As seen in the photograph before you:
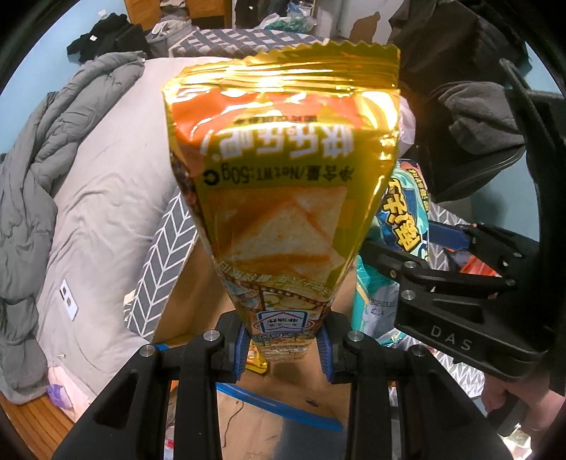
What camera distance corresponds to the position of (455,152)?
0.444 m

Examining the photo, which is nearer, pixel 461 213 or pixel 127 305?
pixel 127 305

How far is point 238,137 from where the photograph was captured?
33mm

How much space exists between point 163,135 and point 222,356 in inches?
32.04

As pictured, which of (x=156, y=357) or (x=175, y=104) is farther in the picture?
(x=156, y=357)

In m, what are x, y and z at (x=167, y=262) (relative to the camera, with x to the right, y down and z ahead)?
(-0.165, 0.037, 0.286)

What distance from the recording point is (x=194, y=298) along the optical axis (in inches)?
9.50

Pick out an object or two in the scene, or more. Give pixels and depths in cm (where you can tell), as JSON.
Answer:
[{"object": "open cardboard box", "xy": [198, 283], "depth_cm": 23.7}, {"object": "grey duvet", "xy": [32, 184]}, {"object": "teal bag", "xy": [406, 216], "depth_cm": 12.4}]

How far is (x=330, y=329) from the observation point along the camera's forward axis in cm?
8.6

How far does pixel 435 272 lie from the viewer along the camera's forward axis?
85 mm

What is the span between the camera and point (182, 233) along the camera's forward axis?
0.300 metres

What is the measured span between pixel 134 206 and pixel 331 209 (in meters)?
0.709

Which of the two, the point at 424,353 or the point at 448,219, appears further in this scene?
the point at 448,219

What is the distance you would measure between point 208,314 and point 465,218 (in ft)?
3.462

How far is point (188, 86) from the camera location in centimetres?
3.5

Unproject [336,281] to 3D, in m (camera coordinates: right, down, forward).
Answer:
(0.016, 0.013, 0.061)

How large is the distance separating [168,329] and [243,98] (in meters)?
0.231

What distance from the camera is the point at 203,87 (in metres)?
0.035
